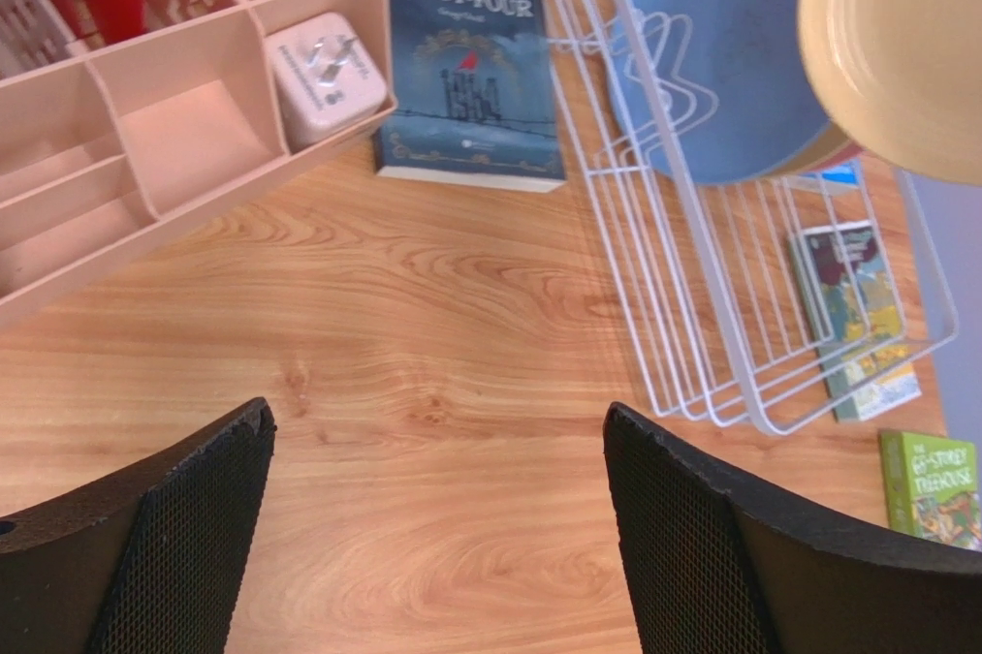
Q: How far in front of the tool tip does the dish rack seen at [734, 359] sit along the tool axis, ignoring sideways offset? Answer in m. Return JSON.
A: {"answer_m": 0.166}
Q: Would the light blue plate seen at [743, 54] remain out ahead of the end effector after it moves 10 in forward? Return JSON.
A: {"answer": true}
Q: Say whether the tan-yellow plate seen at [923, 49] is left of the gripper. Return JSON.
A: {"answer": false}
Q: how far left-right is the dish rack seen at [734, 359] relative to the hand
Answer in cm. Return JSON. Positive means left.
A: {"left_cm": -18.8}
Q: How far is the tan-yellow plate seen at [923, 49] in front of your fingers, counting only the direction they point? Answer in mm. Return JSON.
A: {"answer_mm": 246}
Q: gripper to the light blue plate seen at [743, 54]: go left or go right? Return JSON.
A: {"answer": "right"}
